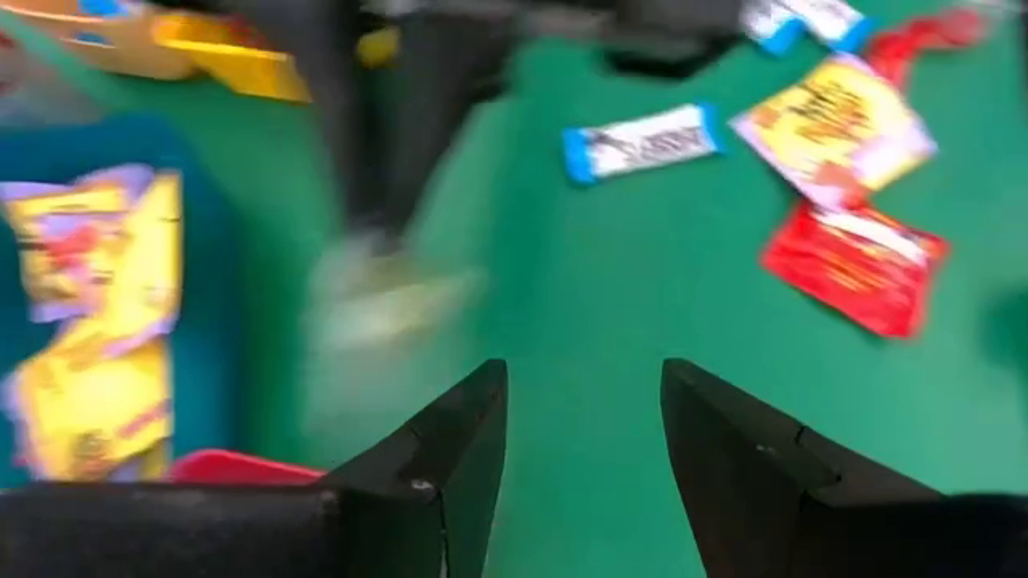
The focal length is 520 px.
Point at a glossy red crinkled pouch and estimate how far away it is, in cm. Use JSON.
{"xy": [847, 256], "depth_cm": 28.3}
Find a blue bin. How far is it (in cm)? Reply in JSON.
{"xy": [48, 154], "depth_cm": 26.3}
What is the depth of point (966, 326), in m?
0.280
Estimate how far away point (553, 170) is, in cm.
31.4
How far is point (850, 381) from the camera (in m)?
0.272
